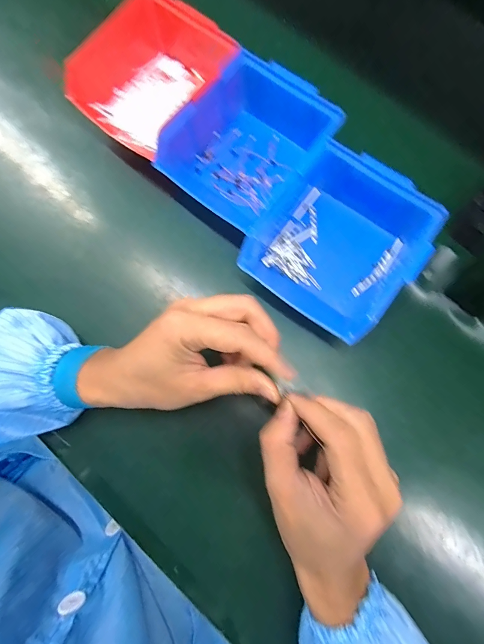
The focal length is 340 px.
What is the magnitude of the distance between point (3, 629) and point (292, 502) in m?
0.205

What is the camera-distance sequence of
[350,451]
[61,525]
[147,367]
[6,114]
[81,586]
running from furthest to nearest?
[6,114]
[61,525]
[81,586]
[147,367]
[350,451]

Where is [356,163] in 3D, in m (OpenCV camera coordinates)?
(0.100, -0.138, 0.292)

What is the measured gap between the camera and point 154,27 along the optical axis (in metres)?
0.346

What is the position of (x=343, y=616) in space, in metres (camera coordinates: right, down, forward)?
(0.066, 0.190, 0.216)

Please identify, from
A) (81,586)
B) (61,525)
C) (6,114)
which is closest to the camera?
(81,586)

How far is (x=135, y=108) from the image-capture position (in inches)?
14.37

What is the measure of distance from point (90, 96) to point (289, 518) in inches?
16.74

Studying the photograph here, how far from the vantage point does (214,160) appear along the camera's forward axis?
35.7cm

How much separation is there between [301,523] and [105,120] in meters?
0.393

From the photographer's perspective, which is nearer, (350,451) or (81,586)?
(350,451)

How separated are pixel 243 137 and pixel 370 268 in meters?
0.196

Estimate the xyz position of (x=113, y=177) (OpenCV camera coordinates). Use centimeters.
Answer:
(-13.8, -15.5, 36.1)

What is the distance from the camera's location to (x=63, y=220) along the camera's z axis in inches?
13.98

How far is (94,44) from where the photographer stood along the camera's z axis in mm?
315

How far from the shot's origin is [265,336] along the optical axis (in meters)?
0.241

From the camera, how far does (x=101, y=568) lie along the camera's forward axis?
30.4cm

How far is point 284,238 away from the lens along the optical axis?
0.338 meters

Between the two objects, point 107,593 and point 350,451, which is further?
point 107,593

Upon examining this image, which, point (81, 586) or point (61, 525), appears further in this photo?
point (61, 525)

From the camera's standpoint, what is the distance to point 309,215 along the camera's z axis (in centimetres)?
34.4

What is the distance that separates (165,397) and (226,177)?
24.0 centimetres

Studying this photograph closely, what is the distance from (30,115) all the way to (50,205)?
0.115m
